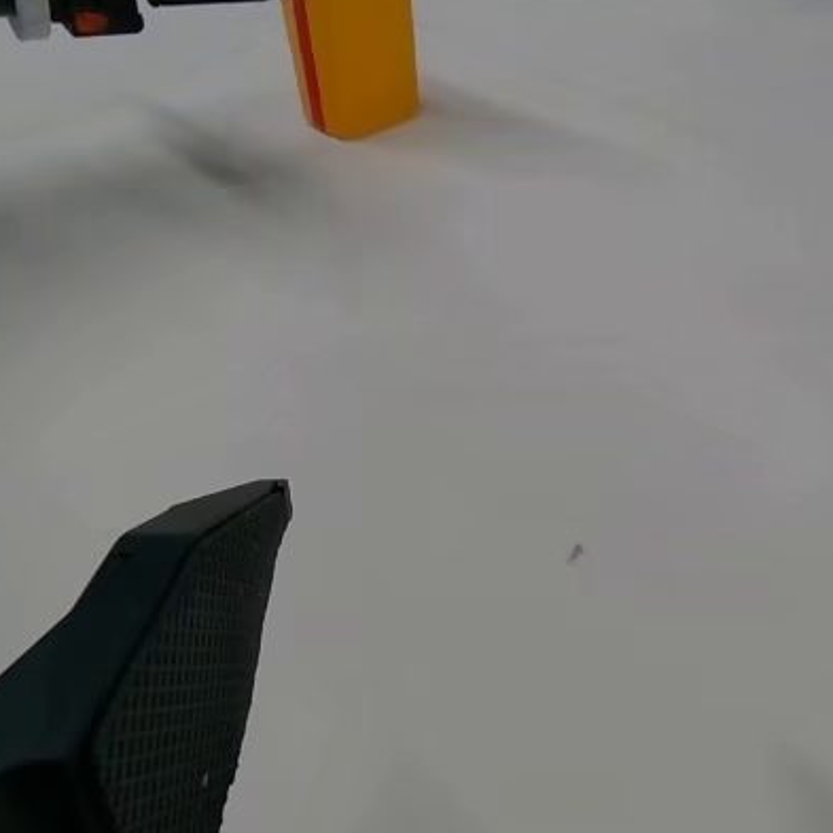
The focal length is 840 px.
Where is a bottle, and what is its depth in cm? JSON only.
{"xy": [350, 18], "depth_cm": 38.0}
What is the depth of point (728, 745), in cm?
16.1
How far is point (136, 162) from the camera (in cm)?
40.5
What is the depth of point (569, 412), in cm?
25.9
